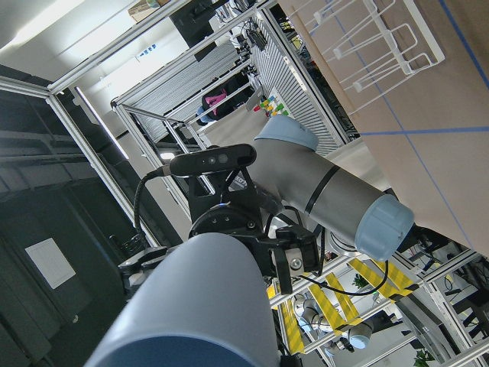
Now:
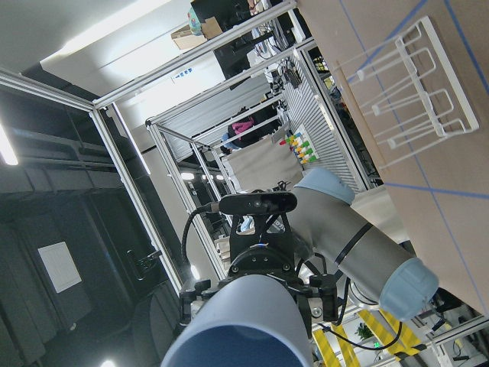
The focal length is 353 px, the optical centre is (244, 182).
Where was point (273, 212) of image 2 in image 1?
[231, 167]
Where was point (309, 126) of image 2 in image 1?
[281, 88]
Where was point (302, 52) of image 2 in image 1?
[263, 11]
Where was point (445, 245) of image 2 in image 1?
[424, 186]
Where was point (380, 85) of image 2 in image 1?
[342, 28]
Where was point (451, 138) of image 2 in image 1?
[419, 73]
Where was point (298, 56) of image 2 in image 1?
[260, 16]
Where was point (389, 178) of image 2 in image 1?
[362, 126]
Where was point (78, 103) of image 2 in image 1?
[32, 90]
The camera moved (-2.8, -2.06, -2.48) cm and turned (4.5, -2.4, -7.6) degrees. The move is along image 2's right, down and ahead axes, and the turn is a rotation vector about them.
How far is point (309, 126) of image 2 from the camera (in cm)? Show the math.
Same point in image 1: (281, 88)
Lens distortion: small
With the camera's turn undone = (281, 88) rotated by (-4.5, 2.4, 7.6) degrees = (305, 123)
Parallax in x = 305 − 309 = -4 px, too small to triangulate
Estimated depth ≈ 257.2 cm
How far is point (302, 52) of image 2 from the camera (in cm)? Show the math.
Same point in image 1: (263, 11)
Lens distortion: small
With the camera's turn undone = (263, 11) rotated by (-4.5, 2.4, 7.6) degrees = (297, 48)
Parallax in x = 297 − 302 = -5 px, too small to triangulate
Estimated depth ≈ 195.5 cm
